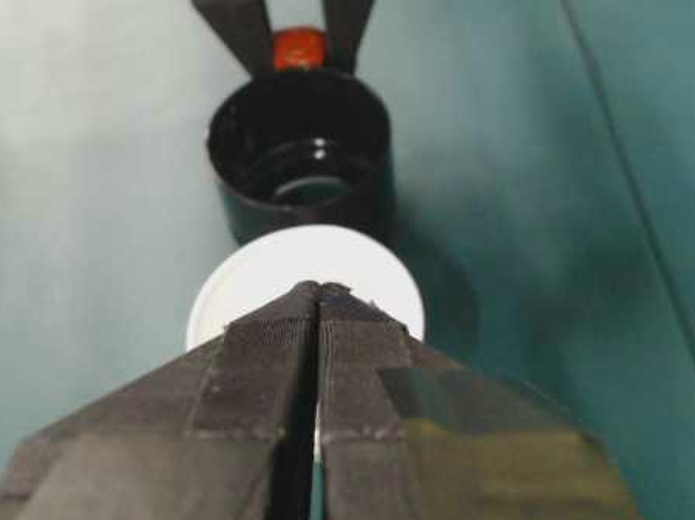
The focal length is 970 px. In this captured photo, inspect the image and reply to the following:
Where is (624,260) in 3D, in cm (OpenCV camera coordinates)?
(11.7, 0.0, 40.7)

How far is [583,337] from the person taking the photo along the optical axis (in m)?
0.387

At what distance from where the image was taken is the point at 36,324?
1.352ft

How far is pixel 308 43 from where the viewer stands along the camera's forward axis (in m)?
0.401

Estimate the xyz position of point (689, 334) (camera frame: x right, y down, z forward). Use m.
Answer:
(0.138, 0.030, 0.385)

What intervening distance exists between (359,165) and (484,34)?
0.392 ft

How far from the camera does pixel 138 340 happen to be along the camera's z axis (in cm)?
40.3

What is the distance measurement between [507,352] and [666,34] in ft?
0.666

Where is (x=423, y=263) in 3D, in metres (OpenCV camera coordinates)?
(0.033, 0.001, 0.415)

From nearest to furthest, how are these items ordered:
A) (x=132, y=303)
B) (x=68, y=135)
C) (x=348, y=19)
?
(x=348, y=19) → (x=132, y=303) → (x=68, y=135)

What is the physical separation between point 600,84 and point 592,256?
0.339 ft

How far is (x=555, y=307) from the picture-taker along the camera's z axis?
0.396m

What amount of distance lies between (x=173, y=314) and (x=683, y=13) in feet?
0.973

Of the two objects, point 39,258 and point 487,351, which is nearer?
point 487,351

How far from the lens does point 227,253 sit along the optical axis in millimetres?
427

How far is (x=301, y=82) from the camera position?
1.312 ft

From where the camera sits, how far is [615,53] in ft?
1.570

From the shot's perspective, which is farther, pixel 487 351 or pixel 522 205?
pixel 522 205

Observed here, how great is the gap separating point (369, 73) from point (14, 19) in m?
0.199

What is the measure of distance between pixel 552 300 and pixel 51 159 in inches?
9.63

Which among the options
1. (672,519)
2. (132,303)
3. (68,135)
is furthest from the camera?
(68,135)

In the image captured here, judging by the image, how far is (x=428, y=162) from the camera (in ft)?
1.466

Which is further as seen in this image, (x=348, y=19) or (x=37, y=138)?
(x=37, y=138)
